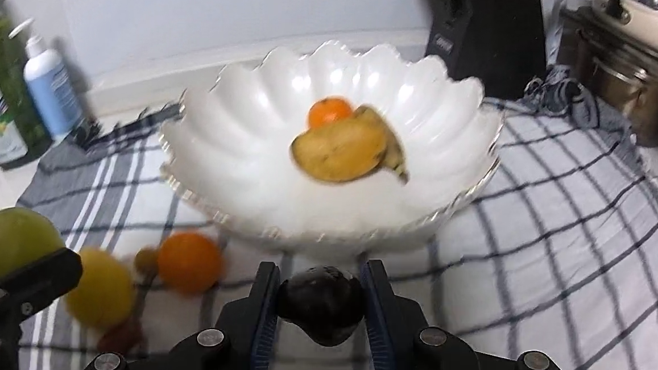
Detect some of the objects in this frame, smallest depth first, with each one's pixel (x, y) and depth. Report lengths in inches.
- yellow lemon: [103, 297]; 7.3 in
- orange fruit: [189, 262]; 8.5 in
- orange fruit: [328, 109]; 12.8 in
- white scalloped bowl: [228, 157]; 12.9 in

